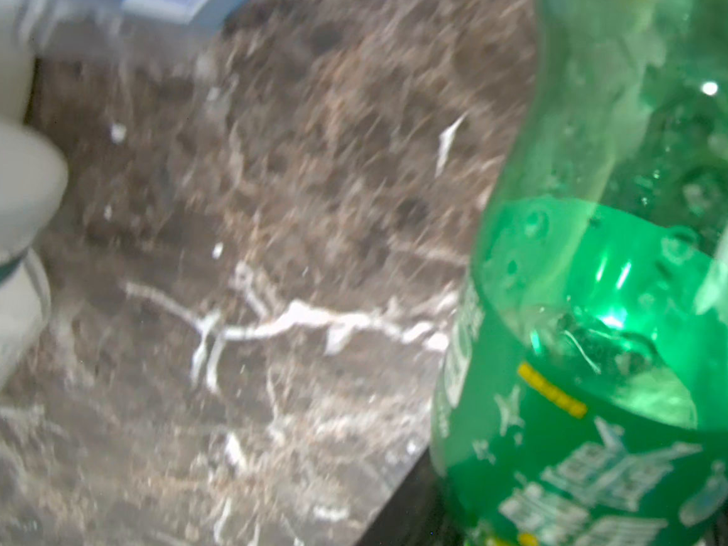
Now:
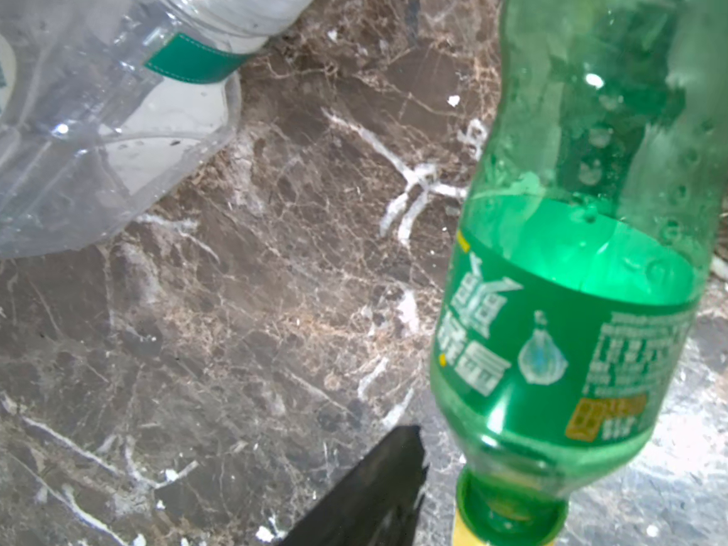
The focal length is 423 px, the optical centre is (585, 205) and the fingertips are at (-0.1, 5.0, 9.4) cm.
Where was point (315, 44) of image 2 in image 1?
[96, 223]
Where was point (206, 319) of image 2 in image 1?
[73, 496]
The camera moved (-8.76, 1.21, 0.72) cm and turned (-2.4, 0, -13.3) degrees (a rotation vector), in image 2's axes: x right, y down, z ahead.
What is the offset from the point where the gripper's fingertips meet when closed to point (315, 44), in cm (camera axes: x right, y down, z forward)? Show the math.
In image 1: (96, 223)
Lens distortion: small
With the camera's turn undone = (96, 223) rotated by (2.4, 0, 13.3) degrees = (105, 92)
Shift in x = 105 - 315 = -210 px
Pixels from centre = 105 - 585 = -480 px
Depth = (focal length × move right - pixels from centre × move ahead) / shift = (423 × (-8.76) - (-480) × 0.72) / (-210) = (-3705.48 - (-345.6)) / (-210) = -3359.88 / (-210) = 16.0 cm
Right of the camera ≈ -10.3 cm
Down from the camera ≈ -5.7 cm
From the fingertips = (right, down, depth) - fingertips = (-10.3, -5.7, 16.0) - (-0.1, 5.0, 9.4) = (-10.2, -10.7, 6.6) cm
Between the fingers? no
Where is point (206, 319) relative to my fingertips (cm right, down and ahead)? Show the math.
In image 1: (73, 496)
Lens distortion: small
With the camera's turn undone = (73, 496) rotated by (2.4, 0, 13.3) degrees = (34, 349)
Shift in x = 34 - 206 = -172 px
Pixels from centre = 34 - 585 = -551 px
Depth = (focal length × move right - pixels from centre × move ahead) / shift = (423 × (-8.76) - (-551) × 0.72) / (-172) = (-3705.48 - (-396.72)) / (-172) = -3308.76 / (-172) = 19.2 cm
Right of the camera ≈ -17.3 cm
Down from the camera ≈ 4.9 cm
From the fingertips = (right, down, depth) - fingertips = (-17.3, 4.9, 19.2) - (-0.1, 5.0, 9.4) = (-17.2, -0.1, 9.8) cm
Between the fingers? no
